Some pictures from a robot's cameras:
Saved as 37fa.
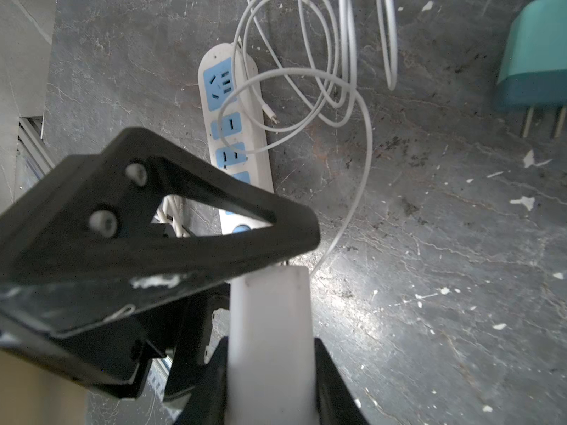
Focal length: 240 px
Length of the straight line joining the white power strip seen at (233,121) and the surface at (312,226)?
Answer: 15.8 centimetres.
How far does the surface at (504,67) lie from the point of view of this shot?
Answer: 14.0 centimetres.
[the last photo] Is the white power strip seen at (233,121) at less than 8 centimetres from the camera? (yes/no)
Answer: No.
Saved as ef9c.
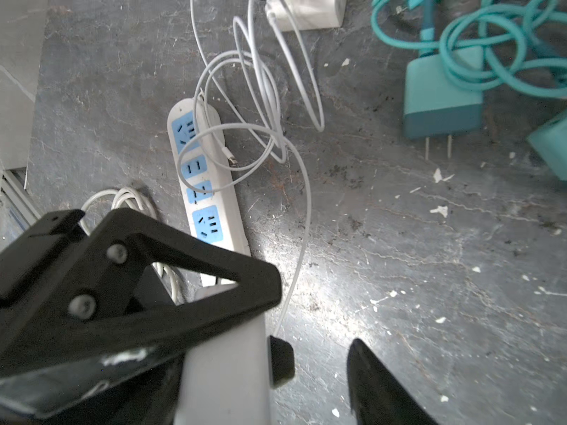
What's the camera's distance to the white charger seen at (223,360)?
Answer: 8.2 centimetres.
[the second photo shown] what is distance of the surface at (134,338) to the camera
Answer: 7.4 centimetres.
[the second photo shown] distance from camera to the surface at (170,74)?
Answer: 27.3 centimetres.
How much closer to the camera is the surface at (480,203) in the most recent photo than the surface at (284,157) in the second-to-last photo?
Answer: 4.7 centimetres.
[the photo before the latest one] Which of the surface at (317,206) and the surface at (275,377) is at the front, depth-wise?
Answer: The surface at (275,377).
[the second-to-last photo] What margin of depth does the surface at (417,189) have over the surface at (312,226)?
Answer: 9.7 centimetres.
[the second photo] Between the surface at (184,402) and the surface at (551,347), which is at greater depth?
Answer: The surface at (551,347).
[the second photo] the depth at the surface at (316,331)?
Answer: 23.5 centimetres.
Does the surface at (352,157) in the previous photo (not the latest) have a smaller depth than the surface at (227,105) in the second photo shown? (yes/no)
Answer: Yes.
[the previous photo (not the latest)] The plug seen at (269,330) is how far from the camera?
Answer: 7.3 centimetres.
